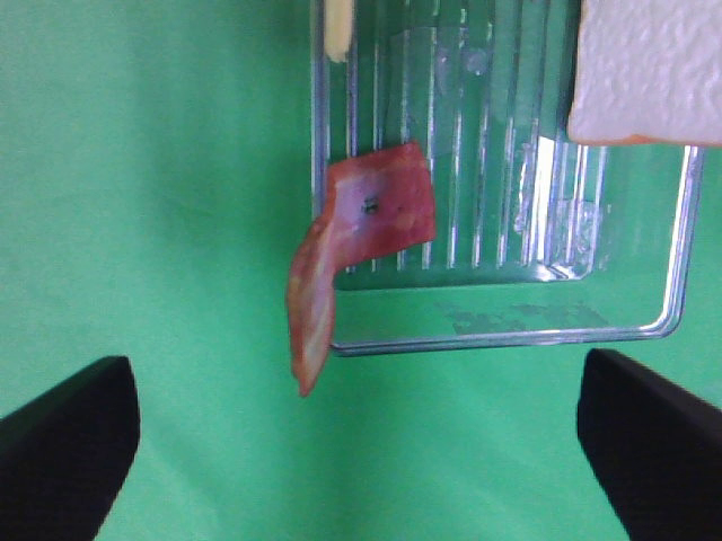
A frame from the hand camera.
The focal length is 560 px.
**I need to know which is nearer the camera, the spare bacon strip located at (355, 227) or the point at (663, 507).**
The point at (663, 507)

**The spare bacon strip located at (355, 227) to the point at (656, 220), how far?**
Roughly 13.7 cm

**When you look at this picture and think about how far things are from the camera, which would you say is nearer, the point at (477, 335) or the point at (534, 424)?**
The point at (477, 335)

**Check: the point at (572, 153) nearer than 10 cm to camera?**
No

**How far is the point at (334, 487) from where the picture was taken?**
Roughly 26.0 cm

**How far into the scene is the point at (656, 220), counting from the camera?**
Roughly 25.2 cm

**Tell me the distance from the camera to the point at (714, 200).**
Roughly 25.5 cm

